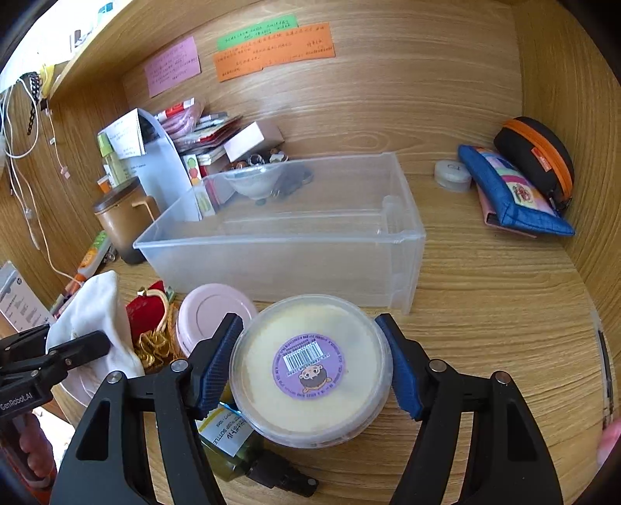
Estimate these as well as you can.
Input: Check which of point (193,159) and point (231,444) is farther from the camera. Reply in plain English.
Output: Comparing point (193,159) with point (231,444), the object at greater depth is point (193,159).
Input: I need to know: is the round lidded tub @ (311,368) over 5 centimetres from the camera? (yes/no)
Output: Yes.
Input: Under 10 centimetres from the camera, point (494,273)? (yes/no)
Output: No.
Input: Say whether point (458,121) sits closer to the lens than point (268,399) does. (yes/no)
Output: No.
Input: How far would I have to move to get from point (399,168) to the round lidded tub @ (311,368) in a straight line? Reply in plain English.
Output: The distance separating point (399,168) and the round lidded tub @ (311,368) is roughly 19.6 centimetres.
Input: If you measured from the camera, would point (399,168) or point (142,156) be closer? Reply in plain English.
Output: From the camera's viewpoint, the closer of point (399,168) and point (142,156) is point (399,168).
